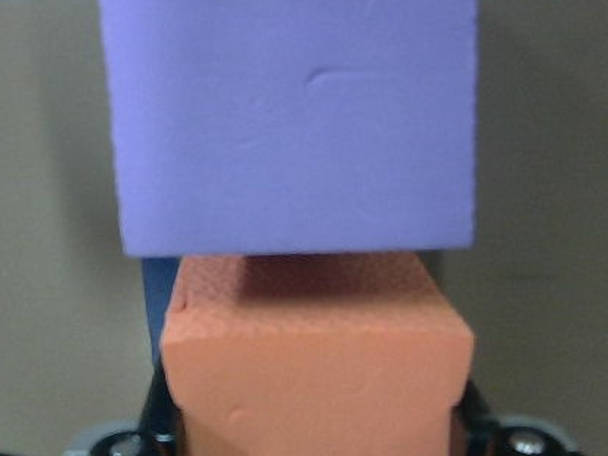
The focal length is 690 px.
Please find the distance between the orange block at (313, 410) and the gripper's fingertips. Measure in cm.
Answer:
2.7 cm
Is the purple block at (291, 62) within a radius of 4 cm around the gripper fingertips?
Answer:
No
